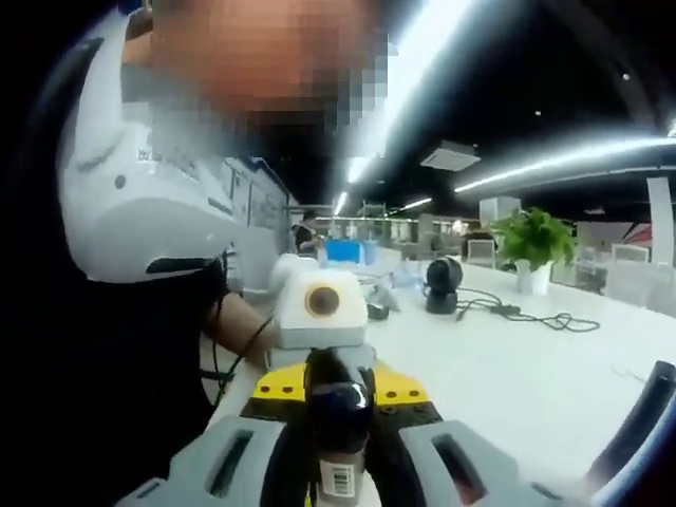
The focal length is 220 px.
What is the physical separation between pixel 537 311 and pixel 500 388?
1.320ft

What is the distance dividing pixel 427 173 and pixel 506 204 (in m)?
1.893

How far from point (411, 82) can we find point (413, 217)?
3.711m

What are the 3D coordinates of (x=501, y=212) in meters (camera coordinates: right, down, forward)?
(3.132, -0.958, 3.757)

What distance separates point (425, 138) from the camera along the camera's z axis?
10.362 ft

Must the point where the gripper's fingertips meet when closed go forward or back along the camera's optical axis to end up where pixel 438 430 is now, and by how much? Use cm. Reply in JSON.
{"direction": "back", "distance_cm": 7.9}

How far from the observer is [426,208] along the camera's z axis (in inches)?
204.99

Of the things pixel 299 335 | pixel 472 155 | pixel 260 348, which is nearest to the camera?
pixel 299 335

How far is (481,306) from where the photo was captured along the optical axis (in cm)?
53.6

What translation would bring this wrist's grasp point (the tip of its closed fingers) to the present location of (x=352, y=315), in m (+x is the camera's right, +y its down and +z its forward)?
(-0.008, -0.012, 0.043)

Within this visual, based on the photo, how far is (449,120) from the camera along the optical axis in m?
2.488

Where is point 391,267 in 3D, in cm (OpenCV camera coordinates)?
(25.0, 4.8, 129.1)

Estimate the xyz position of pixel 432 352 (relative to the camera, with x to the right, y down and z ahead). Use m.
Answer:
(0.138, 0.152, 0.327)

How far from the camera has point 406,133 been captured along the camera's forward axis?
309.7 cm

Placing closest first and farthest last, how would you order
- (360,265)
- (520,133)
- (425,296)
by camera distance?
(425,296)
(360,265)
(520,133)

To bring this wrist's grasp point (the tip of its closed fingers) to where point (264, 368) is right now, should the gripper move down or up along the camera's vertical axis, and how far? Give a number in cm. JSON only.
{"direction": "down", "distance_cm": 10.0}

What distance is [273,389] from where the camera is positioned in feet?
0.252

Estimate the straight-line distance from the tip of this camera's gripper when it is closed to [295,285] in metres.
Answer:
0.072

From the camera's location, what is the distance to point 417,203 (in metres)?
5.292

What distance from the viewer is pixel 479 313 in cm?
48.9

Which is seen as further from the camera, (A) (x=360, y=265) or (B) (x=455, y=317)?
(A) (x=360, y=265)

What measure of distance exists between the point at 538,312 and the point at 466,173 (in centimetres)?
457.6

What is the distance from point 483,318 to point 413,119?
314.0cm

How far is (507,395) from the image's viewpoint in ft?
0.604

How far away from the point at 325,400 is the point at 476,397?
8.92 inches

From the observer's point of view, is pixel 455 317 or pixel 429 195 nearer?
pixel 455 317

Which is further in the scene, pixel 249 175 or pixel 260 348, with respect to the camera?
pixel 249 175
